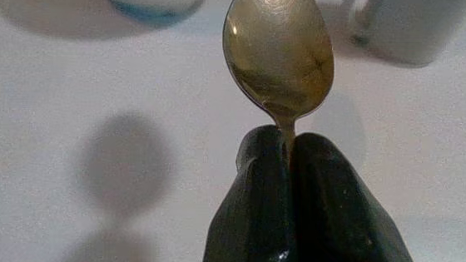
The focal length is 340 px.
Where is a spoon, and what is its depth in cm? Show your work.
Location: (280, 47)
Opposite edges: (239, 88), (323, 20)
Span in the image = sqrt((323 - 239)^2 + (88 - 20)^2) = 108 px
Physical span: about 4.1 cm
Distance = focal length * physical span / span in the image = 340 * 4.1 / 108 = 12.9 cm
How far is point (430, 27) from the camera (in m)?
0.241
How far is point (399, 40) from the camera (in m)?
0.256
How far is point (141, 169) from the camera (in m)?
0.178
